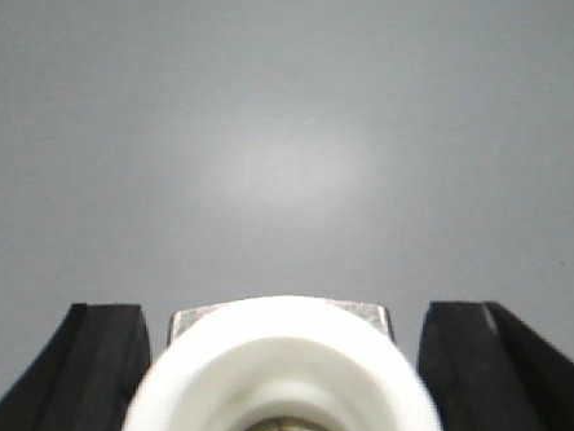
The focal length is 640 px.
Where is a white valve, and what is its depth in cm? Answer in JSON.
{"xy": [281, 403], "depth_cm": 10.7}
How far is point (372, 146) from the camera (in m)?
1.364
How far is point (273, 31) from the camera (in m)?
1.592
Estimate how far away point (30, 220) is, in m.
1.358
